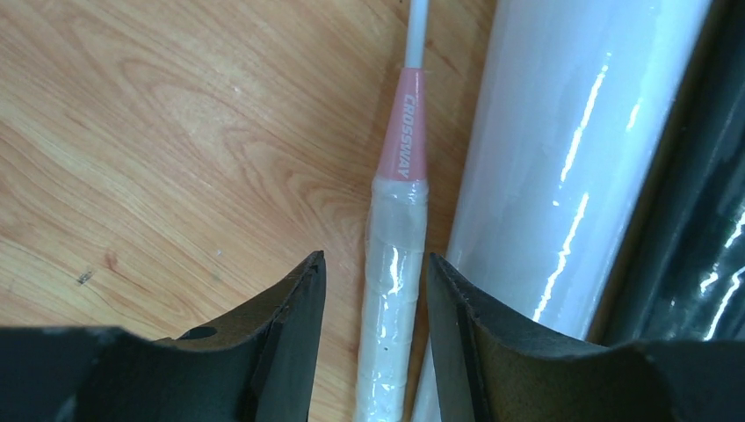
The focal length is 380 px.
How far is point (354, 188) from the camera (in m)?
0.17
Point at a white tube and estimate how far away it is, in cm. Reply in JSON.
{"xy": [588, 57], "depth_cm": 11.0}
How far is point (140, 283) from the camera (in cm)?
17.3
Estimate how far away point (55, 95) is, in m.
0.14
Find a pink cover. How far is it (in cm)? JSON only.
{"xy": [401, 166], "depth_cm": 15.0}
